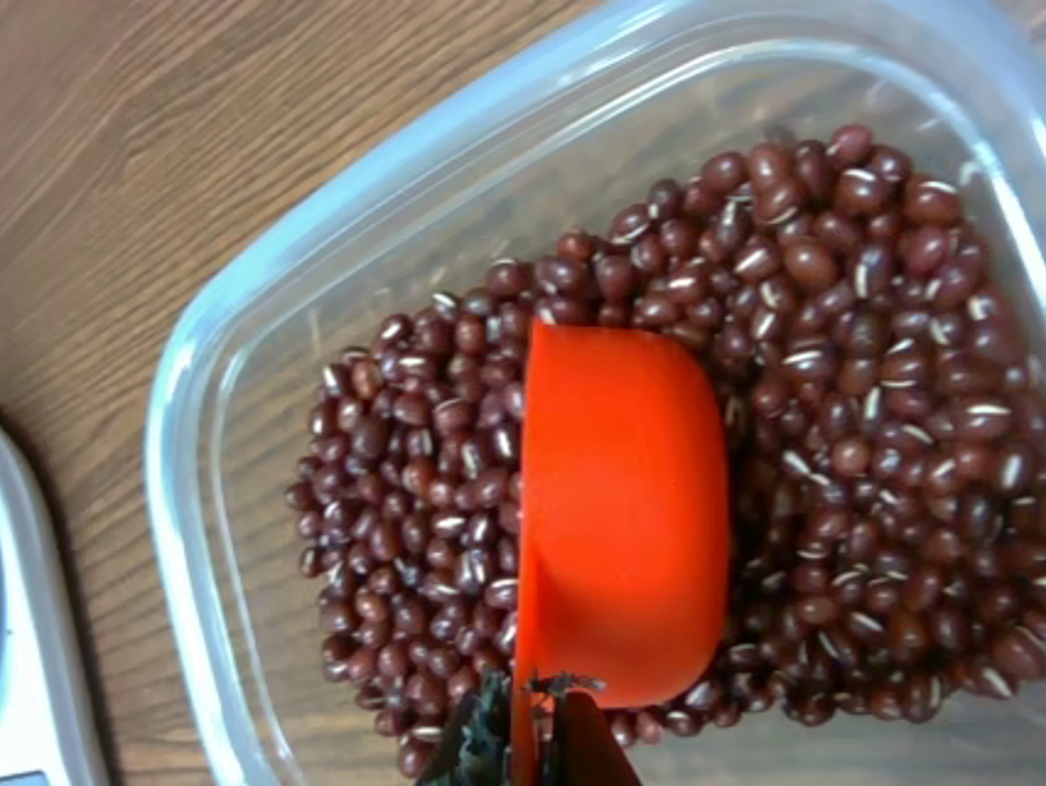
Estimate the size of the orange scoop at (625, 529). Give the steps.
Physical size ~ 5.8 cm
Edges: (619, 706), (632, 333)
Size in the image = sqrt((632 - 619)**2 + (706 - 333)**2) = 373 px
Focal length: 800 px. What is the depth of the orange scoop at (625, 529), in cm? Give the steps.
Depth = focal length * physical size / size in the image = 800 * 5.8 / 373 = 12.4 cm
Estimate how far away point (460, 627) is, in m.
0.150
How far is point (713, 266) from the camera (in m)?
0.130
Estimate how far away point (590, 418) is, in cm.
11.7
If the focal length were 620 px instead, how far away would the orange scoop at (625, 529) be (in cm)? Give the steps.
Depth = focal length * physical size / size in the image = 620 * 5.8 / 373 = 9.6 cm
